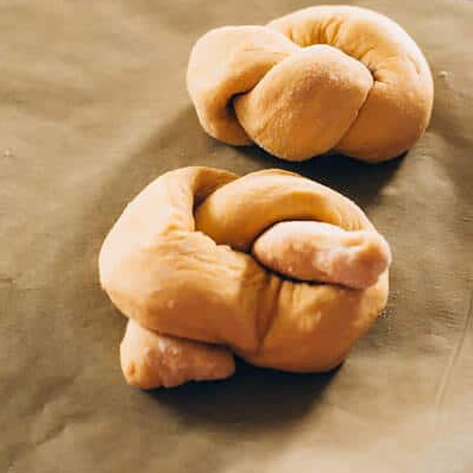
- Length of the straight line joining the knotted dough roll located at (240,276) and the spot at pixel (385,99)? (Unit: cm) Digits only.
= 8.4
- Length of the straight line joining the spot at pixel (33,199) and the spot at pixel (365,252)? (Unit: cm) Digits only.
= 12.6
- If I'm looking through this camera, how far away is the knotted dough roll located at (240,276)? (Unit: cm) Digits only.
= 51.1
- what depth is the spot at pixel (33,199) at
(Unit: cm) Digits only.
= 56.5
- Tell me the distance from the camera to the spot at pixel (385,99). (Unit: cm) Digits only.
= 55.6
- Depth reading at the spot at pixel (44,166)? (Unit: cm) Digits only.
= 57.5
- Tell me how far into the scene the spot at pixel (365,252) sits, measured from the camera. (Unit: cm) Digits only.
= 49.7
